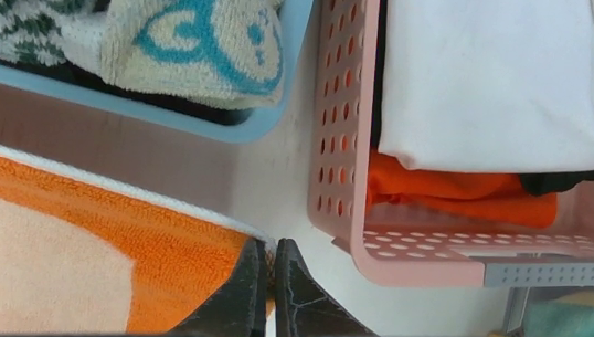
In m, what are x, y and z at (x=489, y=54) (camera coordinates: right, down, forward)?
(0.089, -0.053, 0.228)

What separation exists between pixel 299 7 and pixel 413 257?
0.113 meters

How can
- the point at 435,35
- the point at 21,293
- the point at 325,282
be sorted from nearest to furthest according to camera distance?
the point at 21,293 → the point at 435,35 → the point at 325,282

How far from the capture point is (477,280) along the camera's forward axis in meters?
0.209

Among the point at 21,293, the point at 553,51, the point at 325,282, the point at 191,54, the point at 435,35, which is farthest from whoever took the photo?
the point at 325,282

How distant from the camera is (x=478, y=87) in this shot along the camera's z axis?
227 mm

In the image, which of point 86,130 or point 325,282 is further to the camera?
point 325,282

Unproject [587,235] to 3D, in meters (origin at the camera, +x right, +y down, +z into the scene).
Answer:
(0.182, 0.043, 0.304)

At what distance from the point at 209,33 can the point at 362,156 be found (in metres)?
0.084

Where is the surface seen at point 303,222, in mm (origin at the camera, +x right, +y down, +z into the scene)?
(3, 31, 272)

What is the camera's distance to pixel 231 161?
25.8cm

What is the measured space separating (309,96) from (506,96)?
0.100 m

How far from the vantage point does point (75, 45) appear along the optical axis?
13.8 centimetres

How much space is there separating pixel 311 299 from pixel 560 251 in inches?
8.13

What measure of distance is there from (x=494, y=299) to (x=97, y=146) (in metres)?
0.261

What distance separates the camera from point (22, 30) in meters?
0.143

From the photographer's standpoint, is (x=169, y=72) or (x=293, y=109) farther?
(x=293, y=109)

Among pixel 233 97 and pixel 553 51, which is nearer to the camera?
pixel 233 97

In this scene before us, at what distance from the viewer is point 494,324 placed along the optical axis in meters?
0.314

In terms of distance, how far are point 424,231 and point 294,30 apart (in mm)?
140

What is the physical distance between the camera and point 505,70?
0.231 m

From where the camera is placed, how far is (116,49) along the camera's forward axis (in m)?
0.135

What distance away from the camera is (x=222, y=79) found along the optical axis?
0.136 metres
